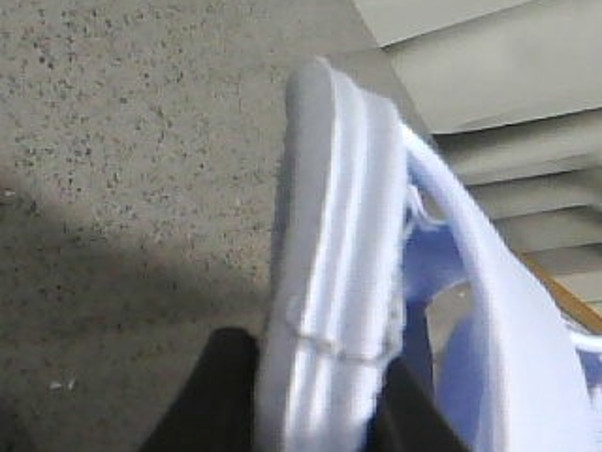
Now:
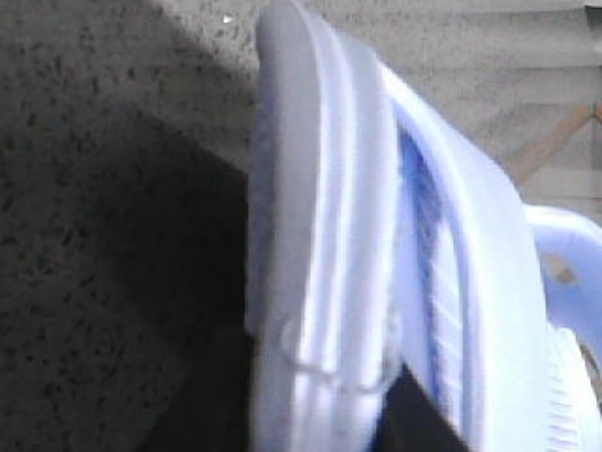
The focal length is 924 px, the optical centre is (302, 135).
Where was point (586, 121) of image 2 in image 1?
hidden
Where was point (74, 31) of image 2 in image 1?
out of view
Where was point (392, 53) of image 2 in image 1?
[201, 202]
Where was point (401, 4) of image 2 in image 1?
[204, 159]
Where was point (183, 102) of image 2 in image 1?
out of view
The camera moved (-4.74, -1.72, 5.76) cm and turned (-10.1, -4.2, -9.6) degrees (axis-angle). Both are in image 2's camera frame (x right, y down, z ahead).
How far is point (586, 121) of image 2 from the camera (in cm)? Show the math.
In image 1: hidden, so can't triangulate
Depth by eye ≈ 87.3 cm
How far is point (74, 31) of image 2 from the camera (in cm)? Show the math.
In image 1: out of view, so can't triangulate
Depth by eye ≈ 17.8 cm
